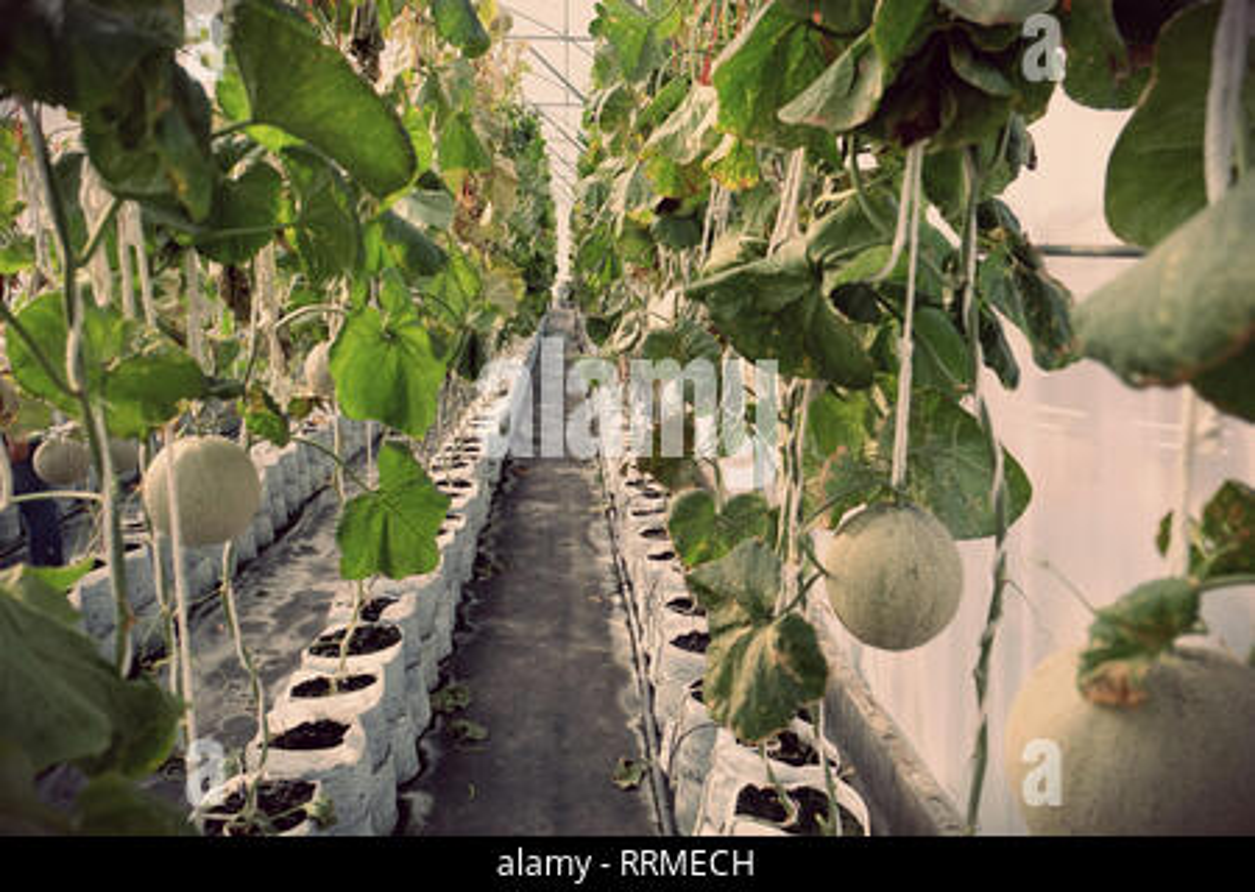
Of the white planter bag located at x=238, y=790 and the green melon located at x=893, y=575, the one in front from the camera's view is the green melon.
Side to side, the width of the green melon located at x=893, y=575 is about 0.14 m.
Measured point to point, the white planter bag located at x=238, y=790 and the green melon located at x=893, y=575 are 1.36 m apart.
